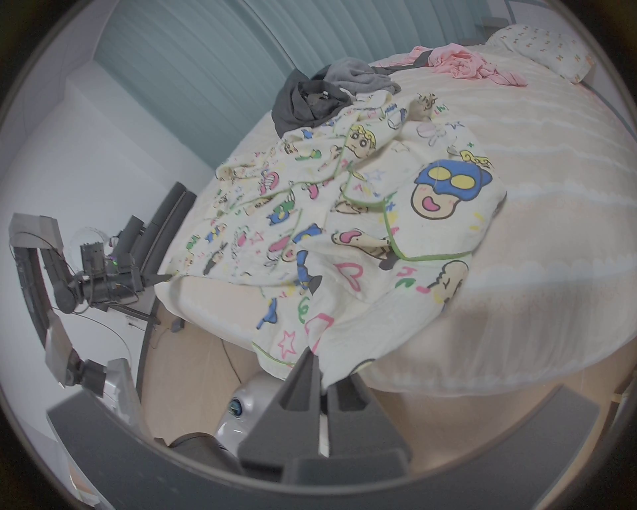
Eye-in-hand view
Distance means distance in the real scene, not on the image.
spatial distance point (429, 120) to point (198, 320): 50.5 centimetres
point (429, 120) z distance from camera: 16.8 centimetres
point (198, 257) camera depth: 30.8 centimetres
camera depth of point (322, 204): 18.2 centimetres
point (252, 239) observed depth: 21.7 centimetres
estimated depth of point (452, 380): 8.2 centimetres
